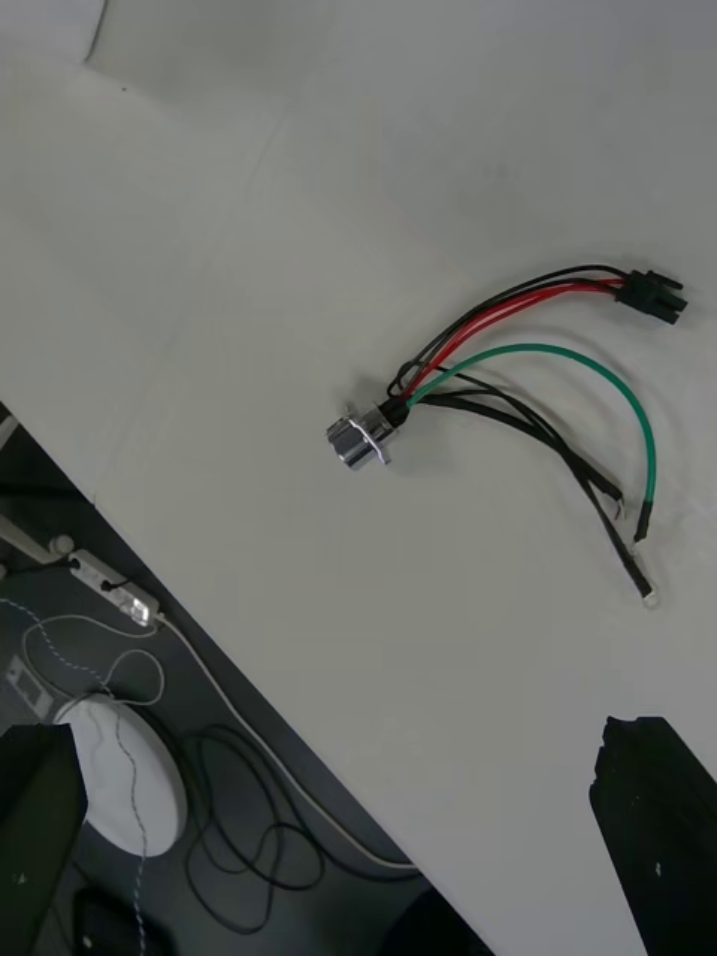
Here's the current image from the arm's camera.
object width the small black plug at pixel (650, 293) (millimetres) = 16
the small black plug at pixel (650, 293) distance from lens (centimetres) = 23.8
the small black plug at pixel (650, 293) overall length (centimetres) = 2.5
